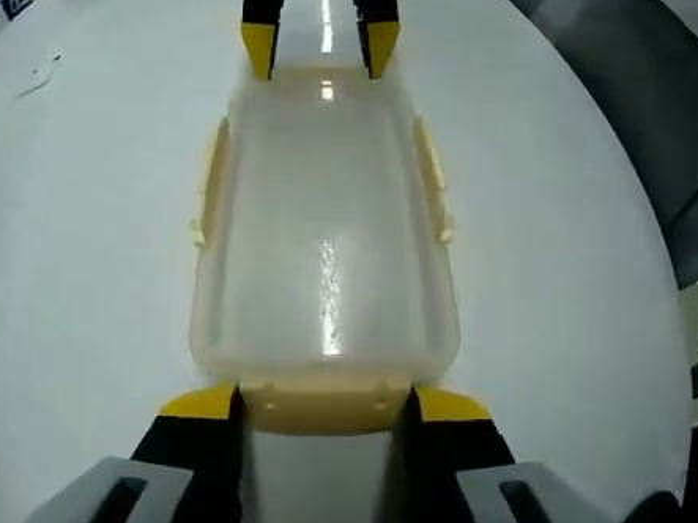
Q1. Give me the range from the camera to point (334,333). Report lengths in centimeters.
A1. 13.4

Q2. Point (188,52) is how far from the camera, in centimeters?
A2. 21.4

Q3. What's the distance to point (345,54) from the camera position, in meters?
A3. 0.216

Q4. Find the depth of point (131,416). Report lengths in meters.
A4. 0.116

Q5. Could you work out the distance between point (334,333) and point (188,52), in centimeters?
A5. 25.2

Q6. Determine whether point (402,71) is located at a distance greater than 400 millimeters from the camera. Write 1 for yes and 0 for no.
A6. 0

